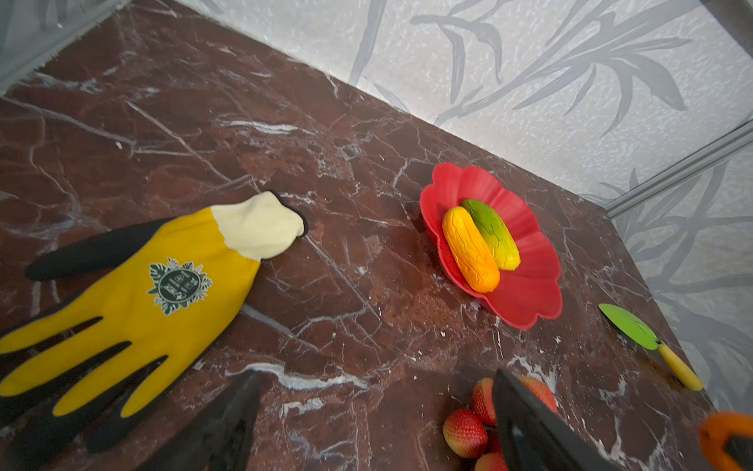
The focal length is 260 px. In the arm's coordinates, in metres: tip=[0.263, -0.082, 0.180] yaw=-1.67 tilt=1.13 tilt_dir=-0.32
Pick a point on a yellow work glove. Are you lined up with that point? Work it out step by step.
Yellow work glove: at (163, 285)
Where the gripper would land if lowered vertically: (284, 416)
Error right in the picture ≈ -0.112 m
Error up in the picture ≈ 0.077 m
Picture right, in the arm's axes = (cos(yaw), sin(yaw)) = (cos(-1.67), sin(-1.67)) = (-0.099, -0.995)
Picture up, in the arm's axes = (-sin(yaw), cos(yaw)) = (0.995, -0.099)
Move = error right × picture right + error up × picture up = -0.112 × (-0.099, -0.995) + 0.077 × (0.995, -0.099) = (0.088, 0.104) m
Target = tip + move = (0.263, -0.082) + (0.088, 0.104) = (0.351, 0.022) m
Distance to move = √(0.088² + 0.104²) = 0.136 m
Lined up (within 0.02 m)? 0.136 ≥ 0.02, so no
